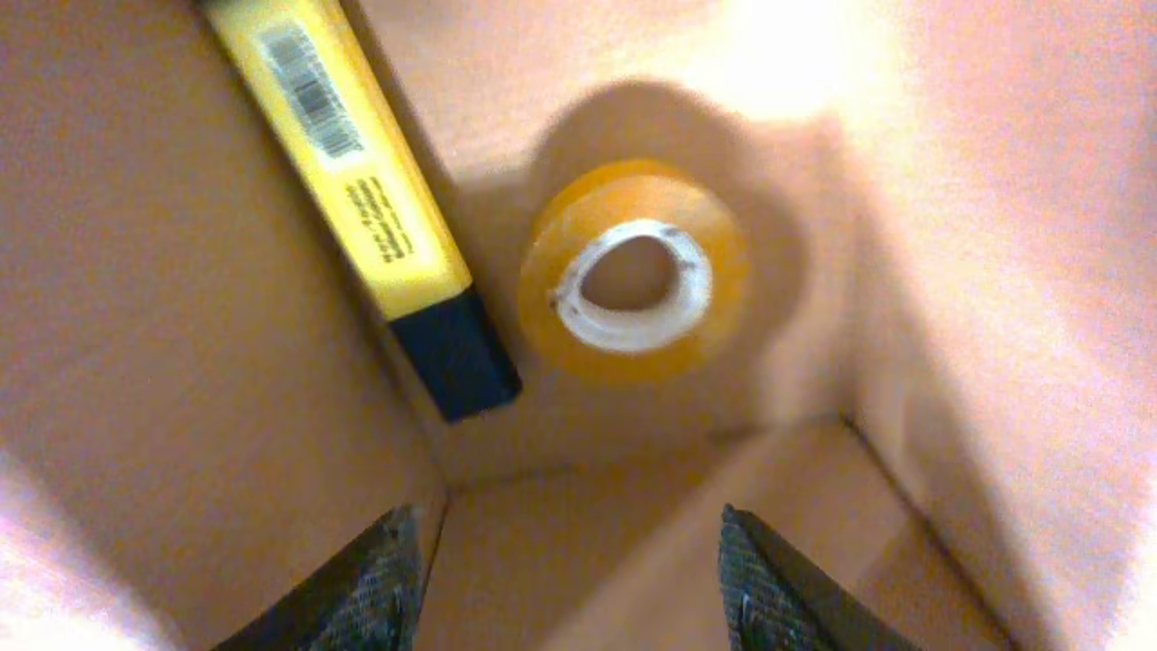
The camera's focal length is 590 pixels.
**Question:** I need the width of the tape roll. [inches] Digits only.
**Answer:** 2.3

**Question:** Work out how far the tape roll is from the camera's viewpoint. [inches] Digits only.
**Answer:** 5.5

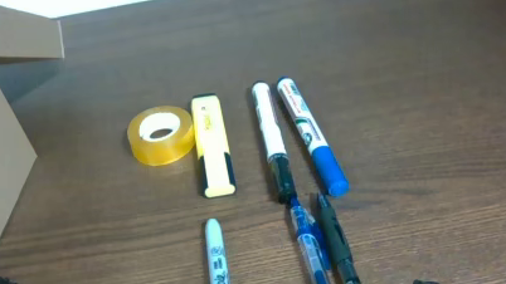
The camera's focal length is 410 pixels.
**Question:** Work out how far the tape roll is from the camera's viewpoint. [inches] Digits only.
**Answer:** 13.7

